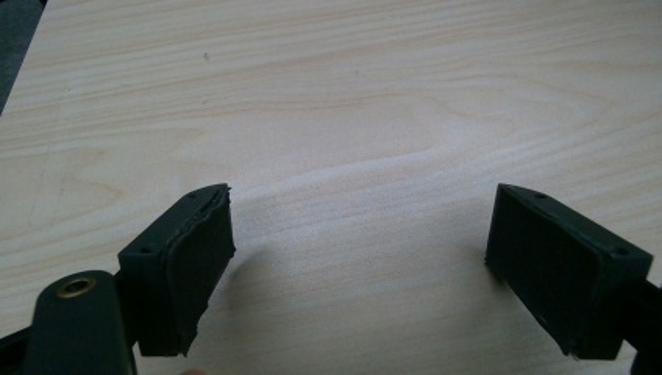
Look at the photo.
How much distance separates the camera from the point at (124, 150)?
Somewhere near 135 mm.
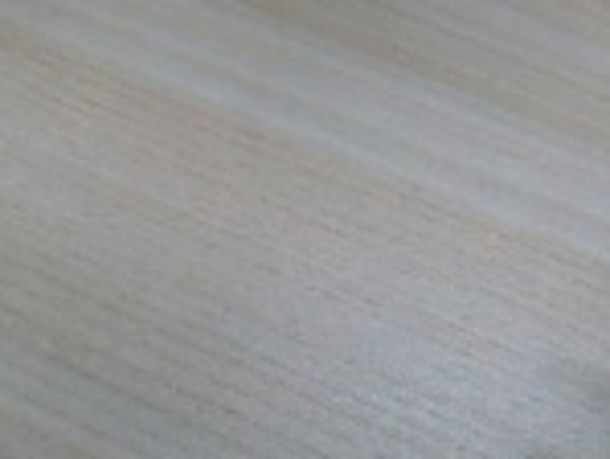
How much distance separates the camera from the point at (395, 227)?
Somewhere near 122 mm.
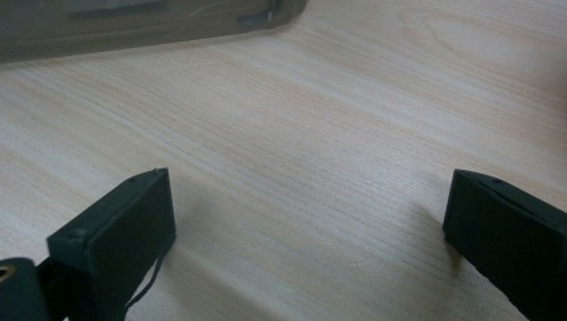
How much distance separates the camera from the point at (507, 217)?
Somewhere near 65 mm.
